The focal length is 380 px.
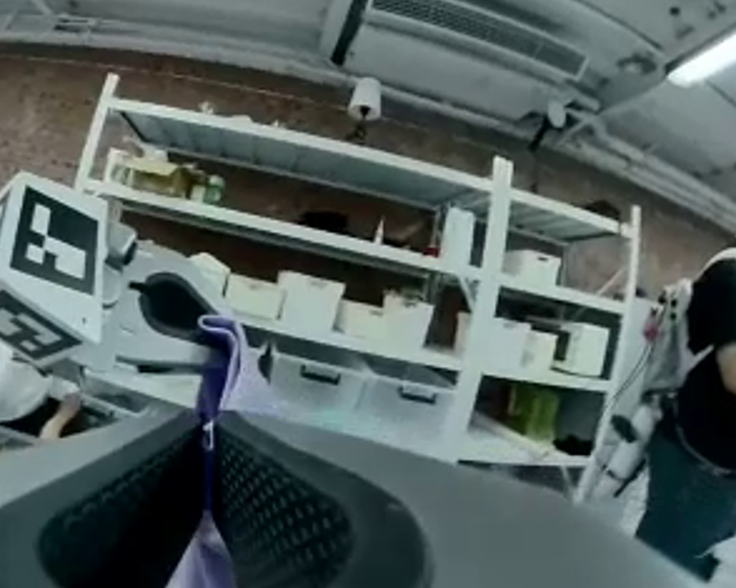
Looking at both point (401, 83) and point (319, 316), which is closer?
point (319, 316)

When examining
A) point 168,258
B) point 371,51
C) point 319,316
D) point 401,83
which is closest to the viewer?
point 168,258

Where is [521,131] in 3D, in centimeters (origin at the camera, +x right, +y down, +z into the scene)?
(109.4, -103.3, 255.0)

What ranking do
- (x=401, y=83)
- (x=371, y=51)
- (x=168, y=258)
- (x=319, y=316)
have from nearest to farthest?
(x=168, y=258) < (x=319, y=316) < (x=371, y=51) < (x=401, y=83)

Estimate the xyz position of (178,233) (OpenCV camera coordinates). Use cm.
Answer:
(-107.4, -33.6, 199.4)

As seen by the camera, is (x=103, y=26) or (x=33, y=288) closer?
(x=33, y=288)

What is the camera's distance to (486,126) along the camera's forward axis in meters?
2.515

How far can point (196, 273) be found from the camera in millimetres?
261

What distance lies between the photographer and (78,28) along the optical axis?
64.13 inches

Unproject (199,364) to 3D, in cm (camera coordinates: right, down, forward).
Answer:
(-11.0, 5.1, 24.0)

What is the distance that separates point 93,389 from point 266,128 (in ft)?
4.752

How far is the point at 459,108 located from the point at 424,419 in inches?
72.46

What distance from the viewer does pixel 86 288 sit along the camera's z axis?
15.7cm

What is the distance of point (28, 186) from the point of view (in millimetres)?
132

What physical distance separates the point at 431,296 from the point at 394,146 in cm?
94.7

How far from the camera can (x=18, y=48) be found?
1.553 metres

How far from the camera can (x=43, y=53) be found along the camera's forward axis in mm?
1630

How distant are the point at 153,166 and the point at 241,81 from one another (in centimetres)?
113.5

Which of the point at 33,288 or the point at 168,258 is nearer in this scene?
the point at 33,288

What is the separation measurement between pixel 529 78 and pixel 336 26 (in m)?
1.131

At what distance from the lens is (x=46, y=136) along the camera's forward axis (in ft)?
5.586

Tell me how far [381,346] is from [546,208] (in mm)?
1104

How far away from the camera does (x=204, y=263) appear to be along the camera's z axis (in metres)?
1.530
